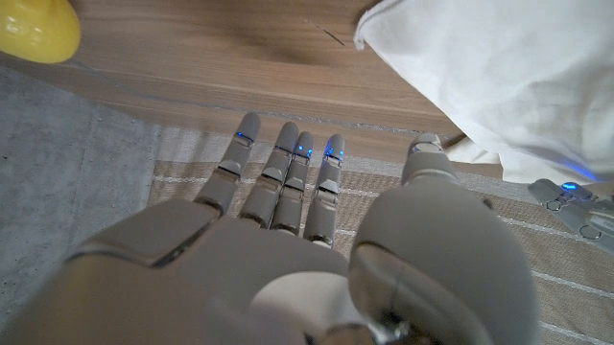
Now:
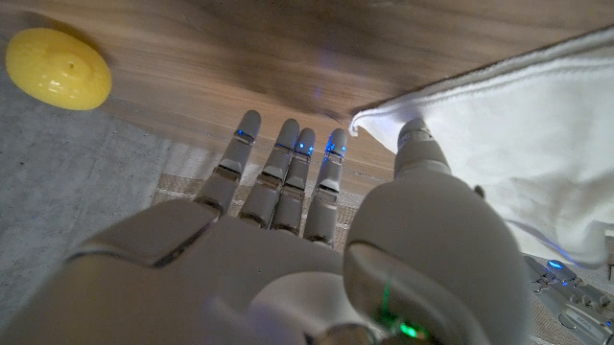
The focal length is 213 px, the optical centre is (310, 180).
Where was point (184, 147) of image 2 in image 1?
[176, 130]
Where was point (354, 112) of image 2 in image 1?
[357, 17]
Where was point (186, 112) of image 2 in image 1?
[172, 74]
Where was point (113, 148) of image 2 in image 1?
[101, 136]
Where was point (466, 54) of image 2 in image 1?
out of view
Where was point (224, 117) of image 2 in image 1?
[214, 70]
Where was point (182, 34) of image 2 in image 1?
out of view
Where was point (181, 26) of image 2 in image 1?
out of view
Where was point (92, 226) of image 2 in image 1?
[92, 220]
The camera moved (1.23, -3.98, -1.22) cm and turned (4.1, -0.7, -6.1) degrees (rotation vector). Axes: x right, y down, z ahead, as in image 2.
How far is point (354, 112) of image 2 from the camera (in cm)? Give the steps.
In image 1: (357, 17)
Lens distortion: small, but non-square pixels can throw off triangulation
Depth ≈ 17.0 cm
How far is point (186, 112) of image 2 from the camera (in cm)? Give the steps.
In image 1: (172, 74)
Lens distortion: small, but non-square pixels can throw off triangulation
Depth ≈ 31.7 cm
